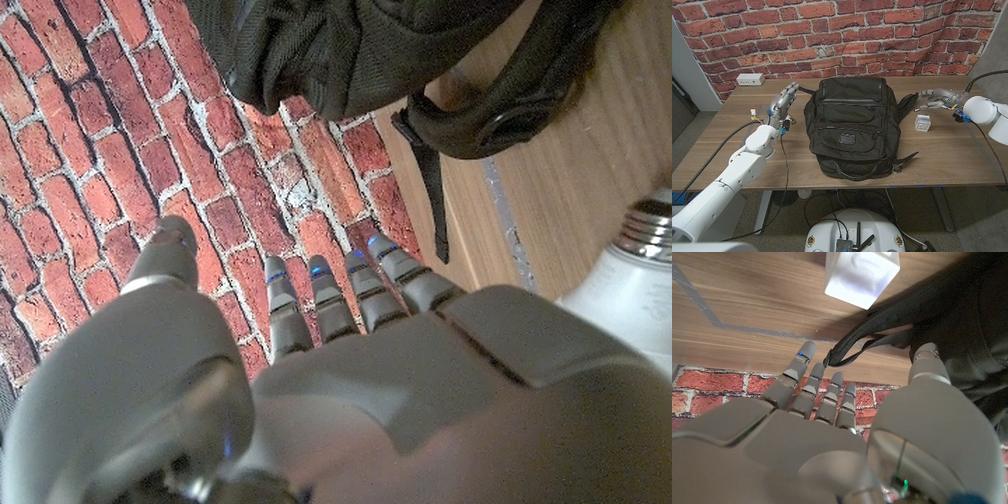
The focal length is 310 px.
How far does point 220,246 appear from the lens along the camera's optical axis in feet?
1.774

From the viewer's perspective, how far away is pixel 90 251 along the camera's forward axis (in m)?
0.531

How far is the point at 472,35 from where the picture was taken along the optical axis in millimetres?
111

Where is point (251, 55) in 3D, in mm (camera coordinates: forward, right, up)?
(181, -51, 106)

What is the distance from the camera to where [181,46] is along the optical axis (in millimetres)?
519

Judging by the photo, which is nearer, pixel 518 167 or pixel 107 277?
pixel 518 167

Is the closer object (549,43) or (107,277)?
(549,43)

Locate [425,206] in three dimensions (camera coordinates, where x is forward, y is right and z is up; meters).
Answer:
(0.447, 0.119, 0.057)

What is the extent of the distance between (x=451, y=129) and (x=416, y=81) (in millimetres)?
79

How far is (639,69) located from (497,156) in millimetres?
112

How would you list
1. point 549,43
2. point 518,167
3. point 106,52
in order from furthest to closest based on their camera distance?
point 106,52, point 518,167, point 549,43

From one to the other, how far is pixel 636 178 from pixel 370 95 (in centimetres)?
13.0

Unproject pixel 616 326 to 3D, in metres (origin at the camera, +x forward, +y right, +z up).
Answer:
(0.155, 0.123, -0.031)

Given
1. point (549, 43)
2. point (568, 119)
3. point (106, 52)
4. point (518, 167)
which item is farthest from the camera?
point (106, 52)

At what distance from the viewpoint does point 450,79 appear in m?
0.285

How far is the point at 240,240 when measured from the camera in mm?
540

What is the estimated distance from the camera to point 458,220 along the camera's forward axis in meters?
0.368

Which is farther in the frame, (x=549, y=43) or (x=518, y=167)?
(x=518, y=167)

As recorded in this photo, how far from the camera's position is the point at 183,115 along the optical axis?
532 mm

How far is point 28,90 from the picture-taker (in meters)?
0.515

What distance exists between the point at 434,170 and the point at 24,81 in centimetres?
72.7

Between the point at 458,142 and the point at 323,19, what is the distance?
11.0cm

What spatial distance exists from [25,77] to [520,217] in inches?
31.52
